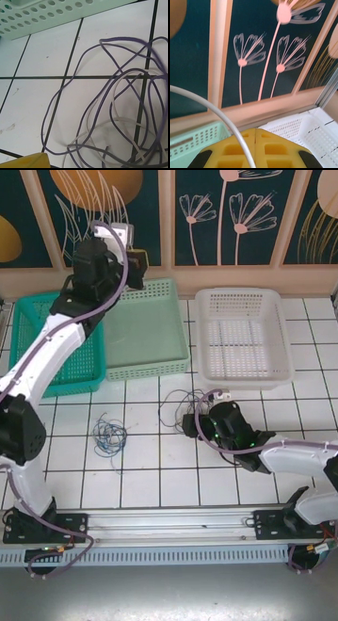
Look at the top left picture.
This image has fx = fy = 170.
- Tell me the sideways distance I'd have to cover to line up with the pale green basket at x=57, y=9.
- Left by 69 millimeters
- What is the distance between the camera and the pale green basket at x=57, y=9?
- 219 millimeters
